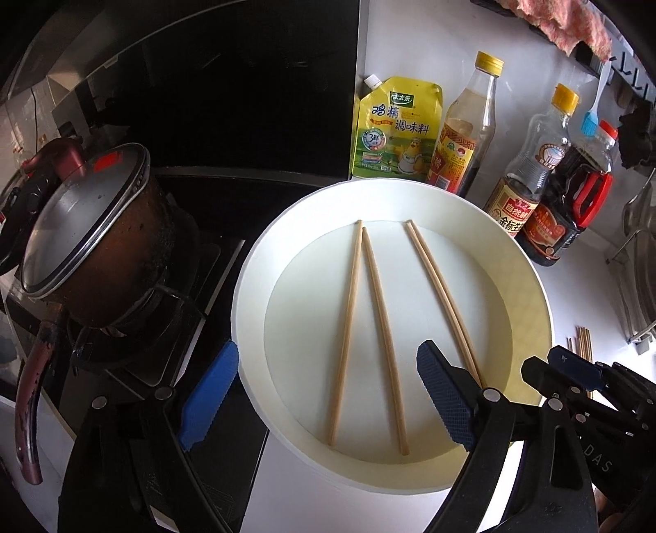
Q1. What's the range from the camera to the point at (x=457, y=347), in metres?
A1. 0.214

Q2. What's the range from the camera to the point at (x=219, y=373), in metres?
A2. 0.086

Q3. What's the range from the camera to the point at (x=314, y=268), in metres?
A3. 0.259

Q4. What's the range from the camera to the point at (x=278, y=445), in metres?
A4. 0.186

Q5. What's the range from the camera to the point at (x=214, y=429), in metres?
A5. 0.191

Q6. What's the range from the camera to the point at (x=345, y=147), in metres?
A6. 0.319

